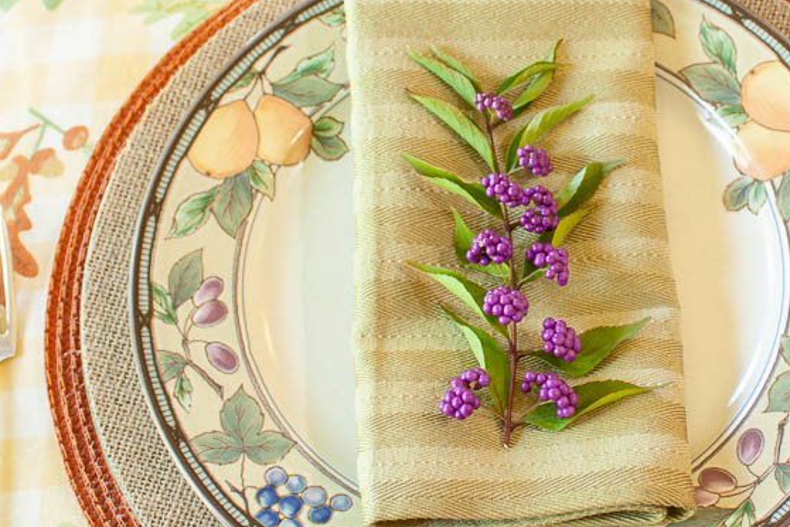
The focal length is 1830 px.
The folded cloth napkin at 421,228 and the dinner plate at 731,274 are 11.4 centimeters apart.
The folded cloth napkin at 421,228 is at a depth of 64.3 centimeters.
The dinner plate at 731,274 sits 66.3 centimeters from the camera.
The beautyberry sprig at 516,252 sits 64.1 centimeters from the camera.
